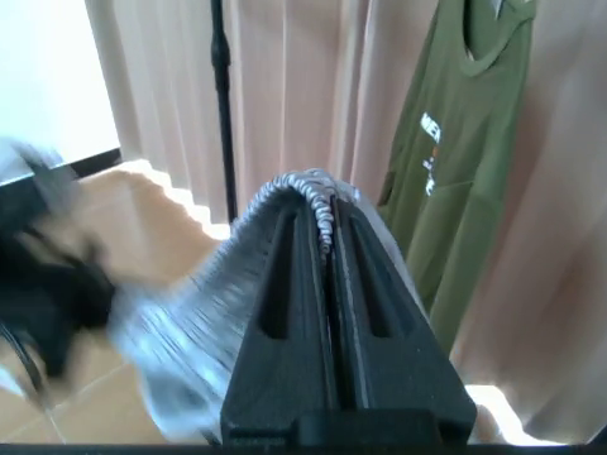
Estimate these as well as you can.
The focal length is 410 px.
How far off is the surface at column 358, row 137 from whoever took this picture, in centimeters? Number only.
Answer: 76.5
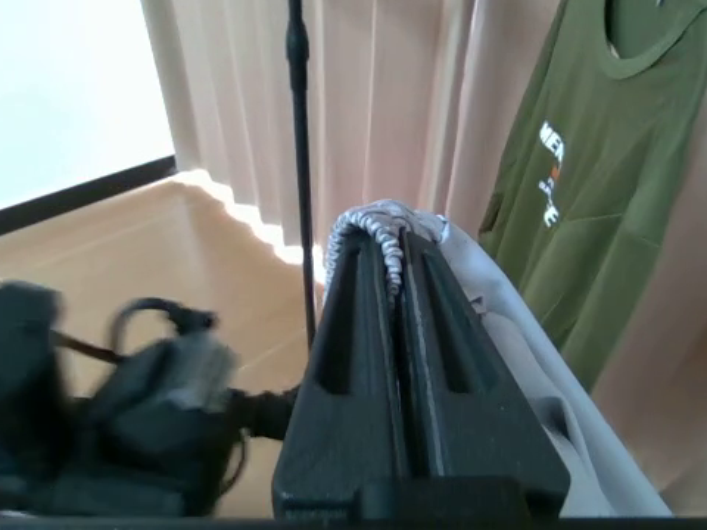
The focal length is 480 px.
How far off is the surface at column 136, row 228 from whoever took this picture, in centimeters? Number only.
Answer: 158.8
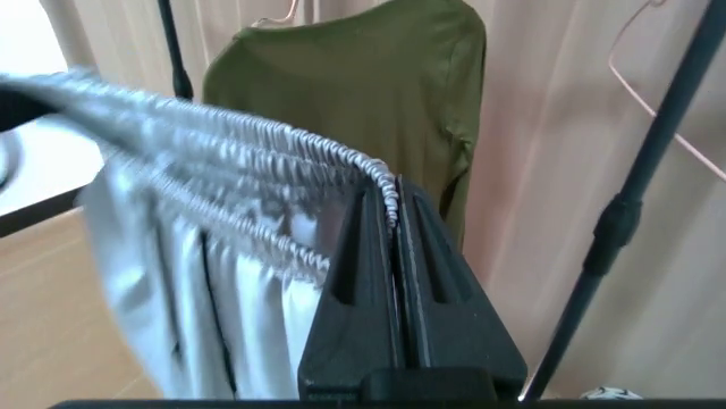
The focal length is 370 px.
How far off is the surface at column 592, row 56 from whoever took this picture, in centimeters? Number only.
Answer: 48.9
